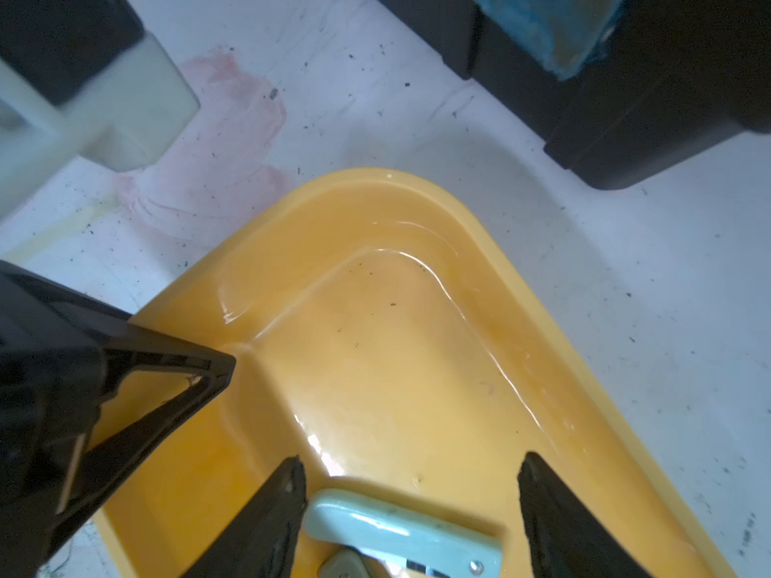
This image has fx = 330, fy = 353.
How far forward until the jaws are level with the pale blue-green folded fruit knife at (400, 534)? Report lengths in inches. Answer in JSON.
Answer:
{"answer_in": 1.2}
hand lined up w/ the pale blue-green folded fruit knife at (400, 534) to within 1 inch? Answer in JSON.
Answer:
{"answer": false}
